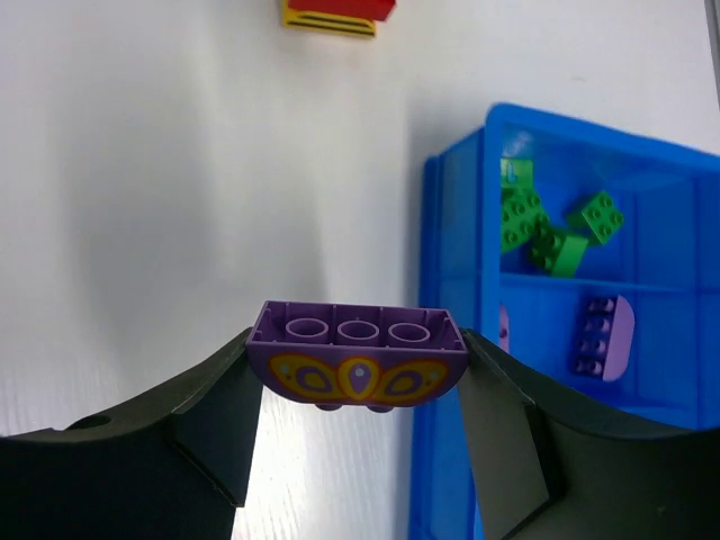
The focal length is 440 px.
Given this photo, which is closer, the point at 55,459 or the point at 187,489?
the point at 55,459

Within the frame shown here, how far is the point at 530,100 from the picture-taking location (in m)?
0.35

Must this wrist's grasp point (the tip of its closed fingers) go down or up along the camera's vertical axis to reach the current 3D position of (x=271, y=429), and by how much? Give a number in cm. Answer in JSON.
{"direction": "down", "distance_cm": 7.1}

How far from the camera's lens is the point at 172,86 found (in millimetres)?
258

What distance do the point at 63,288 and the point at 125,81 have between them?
0.396 feet

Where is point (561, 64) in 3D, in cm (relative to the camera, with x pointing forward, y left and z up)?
(36.2, -16.0, 17.4)

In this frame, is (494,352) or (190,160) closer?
(494,352)

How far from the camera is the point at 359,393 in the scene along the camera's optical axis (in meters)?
0.13

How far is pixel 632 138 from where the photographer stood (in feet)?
0.89

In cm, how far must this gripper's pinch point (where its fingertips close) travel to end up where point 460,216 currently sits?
13.7

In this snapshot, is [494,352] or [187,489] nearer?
[187,489]

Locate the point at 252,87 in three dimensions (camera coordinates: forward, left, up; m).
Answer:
(0.274, 0.072, 0.117)

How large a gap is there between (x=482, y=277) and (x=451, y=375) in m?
0.11

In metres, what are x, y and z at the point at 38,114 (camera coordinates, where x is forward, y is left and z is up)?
(0.234, 0.176, 0.086)

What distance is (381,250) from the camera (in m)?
0.30

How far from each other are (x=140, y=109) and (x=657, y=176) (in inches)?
13.47

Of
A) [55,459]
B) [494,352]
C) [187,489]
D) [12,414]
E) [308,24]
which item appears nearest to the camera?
[55,459]

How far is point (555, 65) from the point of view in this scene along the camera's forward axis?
0.36 m

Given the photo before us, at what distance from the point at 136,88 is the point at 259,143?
73mm

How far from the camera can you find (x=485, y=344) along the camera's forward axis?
4.95 inches

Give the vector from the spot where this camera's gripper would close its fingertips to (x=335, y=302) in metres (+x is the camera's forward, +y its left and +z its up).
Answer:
(0.135, 0.018, 0.005)

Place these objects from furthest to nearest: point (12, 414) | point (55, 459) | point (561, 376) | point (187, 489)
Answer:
point (561, 376) → point (12, 414) → point (187, 489) → point (55, 459)

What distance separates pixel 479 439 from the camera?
0.12 meters

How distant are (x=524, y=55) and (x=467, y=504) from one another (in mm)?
326

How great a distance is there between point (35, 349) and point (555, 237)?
0.31m

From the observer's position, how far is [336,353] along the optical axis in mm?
121

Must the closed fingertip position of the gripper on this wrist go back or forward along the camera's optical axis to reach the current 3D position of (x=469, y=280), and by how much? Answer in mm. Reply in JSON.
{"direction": "forward", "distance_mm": 91}
